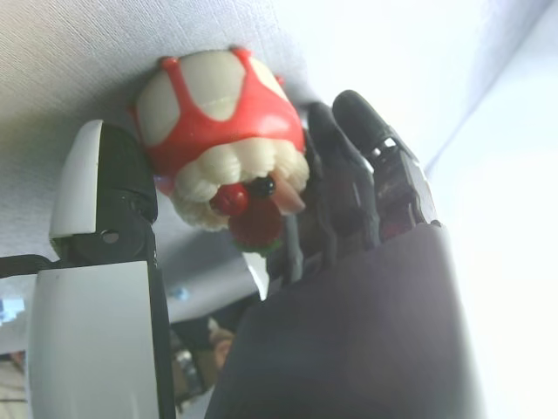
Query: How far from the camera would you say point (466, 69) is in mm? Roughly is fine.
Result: 206
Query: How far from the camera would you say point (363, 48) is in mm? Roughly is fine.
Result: 141
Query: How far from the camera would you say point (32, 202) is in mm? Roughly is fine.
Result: 134
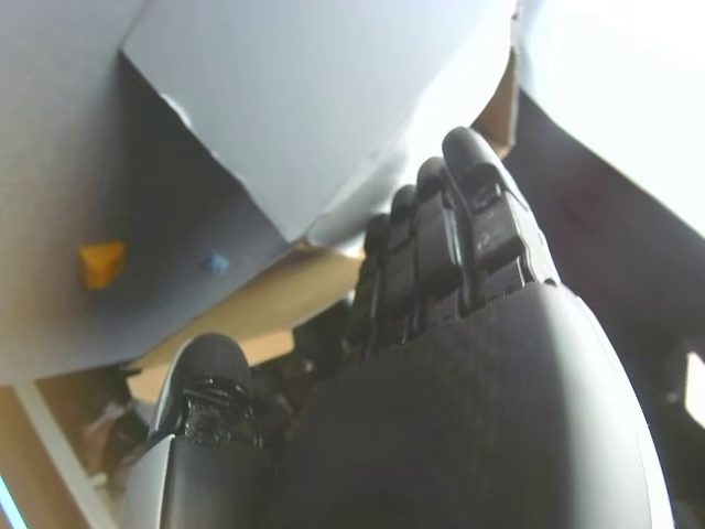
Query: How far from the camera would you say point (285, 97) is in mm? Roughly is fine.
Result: 165
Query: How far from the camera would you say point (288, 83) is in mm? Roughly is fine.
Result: 165
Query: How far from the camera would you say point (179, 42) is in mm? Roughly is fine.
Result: 190
